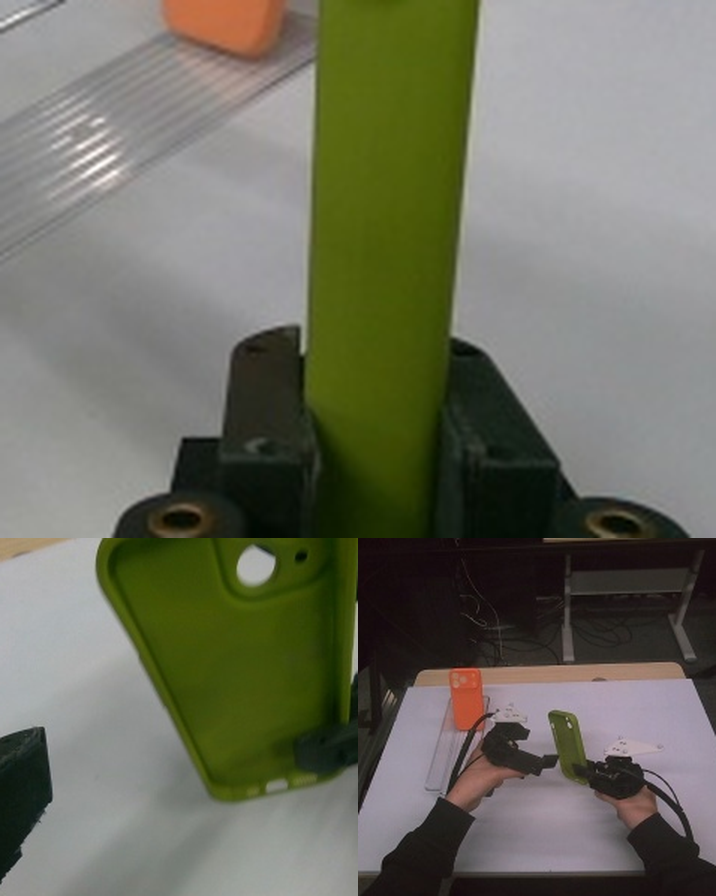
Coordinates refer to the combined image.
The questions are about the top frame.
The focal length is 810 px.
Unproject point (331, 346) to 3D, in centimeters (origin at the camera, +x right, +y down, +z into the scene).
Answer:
(-0.3, 0.8, 8.0)

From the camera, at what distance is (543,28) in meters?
0.353

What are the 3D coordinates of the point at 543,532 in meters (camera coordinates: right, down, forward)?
(0.016, 0.024, 0.072)

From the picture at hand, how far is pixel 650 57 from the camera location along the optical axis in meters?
0.323

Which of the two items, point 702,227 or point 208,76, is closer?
point 702,227

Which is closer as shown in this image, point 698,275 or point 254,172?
point 698,275

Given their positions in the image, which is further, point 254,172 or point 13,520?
point 254,172

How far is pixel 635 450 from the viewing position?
191mm

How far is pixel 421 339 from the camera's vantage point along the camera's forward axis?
8.0 centimetres

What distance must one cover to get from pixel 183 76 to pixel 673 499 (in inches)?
10.86

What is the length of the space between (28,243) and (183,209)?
0.059 metres

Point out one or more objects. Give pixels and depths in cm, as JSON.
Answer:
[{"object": "case", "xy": [388, 168], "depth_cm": 7.6}]

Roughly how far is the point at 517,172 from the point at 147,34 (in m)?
0.213

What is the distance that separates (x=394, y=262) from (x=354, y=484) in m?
0.024

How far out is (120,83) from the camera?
37.1 centimetres

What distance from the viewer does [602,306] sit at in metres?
0.227

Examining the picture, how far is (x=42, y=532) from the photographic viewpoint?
0.191 m

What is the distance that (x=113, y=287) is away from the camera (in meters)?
0.261
